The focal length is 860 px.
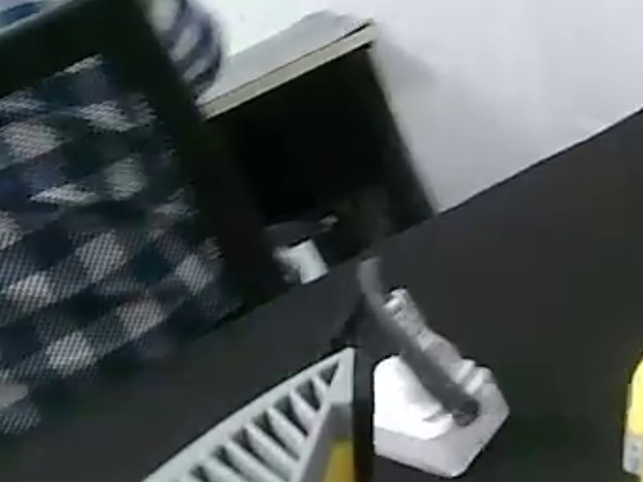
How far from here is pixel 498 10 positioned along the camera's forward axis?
146.9cm

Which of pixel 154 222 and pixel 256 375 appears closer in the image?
pixel 256 375

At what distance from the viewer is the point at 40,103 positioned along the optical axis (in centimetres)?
55.2

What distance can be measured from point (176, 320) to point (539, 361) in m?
0.388

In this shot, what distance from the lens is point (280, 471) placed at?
0.103 meters

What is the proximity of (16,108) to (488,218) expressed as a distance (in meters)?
0.309

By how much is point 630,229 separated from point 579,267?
0.030 meters

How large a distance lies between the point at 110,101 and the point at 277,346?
25.2 centimetres

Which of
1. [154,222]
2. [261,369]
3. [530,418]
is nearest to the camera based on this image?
[530,418]

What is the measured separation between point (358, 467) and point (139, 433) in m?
0.271

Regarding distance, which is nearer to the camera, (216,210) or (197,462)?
(197,462)

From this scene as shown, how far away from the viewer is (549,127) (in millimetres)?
1523

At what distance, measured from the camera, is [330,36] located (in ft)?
4.817

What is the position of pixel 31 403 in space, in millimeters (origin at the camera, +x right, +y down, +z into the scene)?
(-200, 112, 620)

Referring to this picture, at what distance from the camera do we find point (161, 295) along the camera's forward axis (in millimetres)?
628

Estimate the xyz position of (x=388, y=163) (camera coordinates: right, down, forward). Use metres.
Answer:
(0.124, -0.144, 1.585)

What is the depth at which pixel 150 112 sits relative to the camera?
22.39 inches

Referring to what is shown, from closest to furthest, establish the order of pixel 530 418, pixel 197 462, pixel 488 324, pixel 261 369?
pixel 197 462 → pixel 530 418 → pixel 488 324 → pixel 261 369

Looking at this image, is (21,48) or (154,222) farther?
(154,222)

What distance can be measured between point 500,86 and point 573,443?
1.370 metres

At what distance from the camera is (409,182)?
1.609 metres

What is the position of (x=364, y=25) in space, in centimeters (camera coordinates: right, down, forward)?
(7.4, -37.5, 148.2)

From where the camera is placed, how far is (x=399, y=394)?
0.263 m
